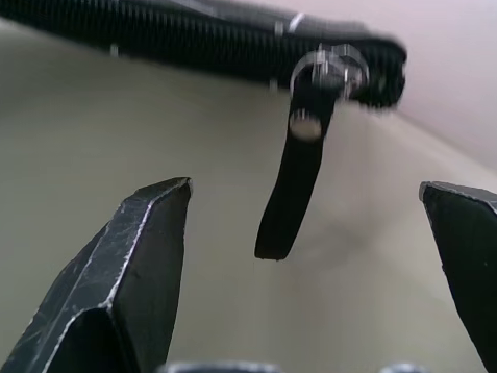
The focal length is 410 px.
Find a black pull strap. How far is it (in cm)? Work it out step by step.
Position in the image: (312, 107)
Edge pixels: (269, 258), (318, 87)
Size in pixels = √((318 - 269)² + (258 - 87)²) = 178 px
Physical size ≈ 4.5 cm
Depth = focal length · physical size / size in pixels = 410 · 4.5 / 178 = 10.4 cm
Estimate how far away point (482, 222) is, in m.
0.076
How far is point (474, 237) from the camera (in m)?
0.079
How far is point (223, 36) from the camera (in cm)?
12.8
